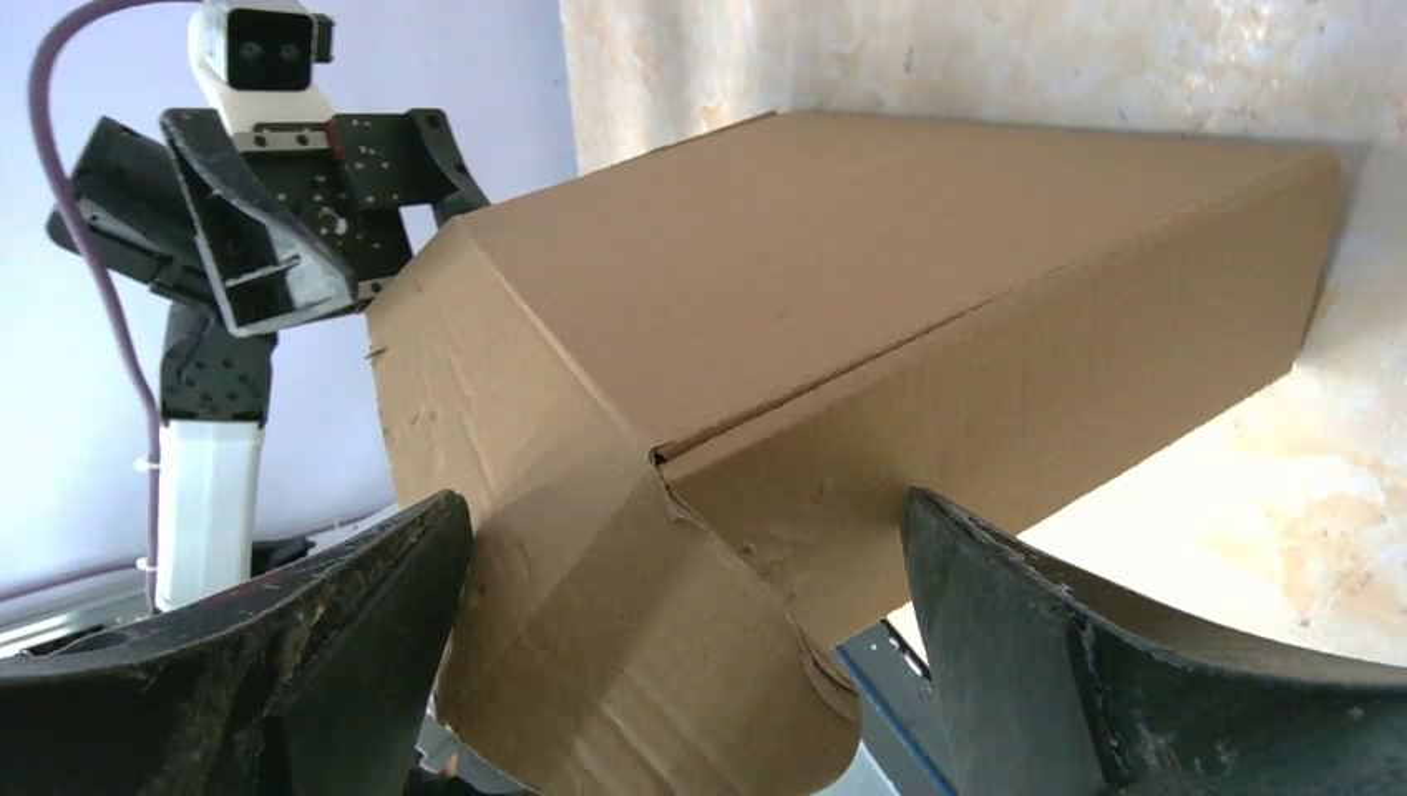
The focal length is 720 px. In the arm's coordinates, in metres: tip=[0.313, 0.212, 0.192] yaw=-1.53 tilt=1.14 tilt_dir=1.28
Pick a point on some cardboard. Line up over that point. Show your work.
Cardboard: pixel (837, 307)
Spot straight below the gripper: (684, 501)
Gap right in the picture ~ -0.005 m (measured parallel to the ground, though from here the point appears right of the landing spot)
Gap up in the picture ~ 0.035 m
Picture right, in the arm's axes = (cos(yaw), sin(yaw)) = (cos(-1.53), sin(-1.53)) = (0.041, -0.999)
Picture up, in the arm's axes = (-sin(yaw), cos(yaw)) = (0.999, 0.041)
Move = gap right * picture right + gap up * picture up = -0.005 * (0.041, -0.999) + 0.035 * (0.999, 0.041) = (0.035, 0.006) m
New position = tip + move = (0.313, 0.212) + (0.035, 0.006) = (0.348, 0.218) m
Distance to move = sqrt(0.035**2 + 0.006**2) = 0.036 m
Lined up before the move (within 0.02 m)? 0.036 >= 0.02, so no
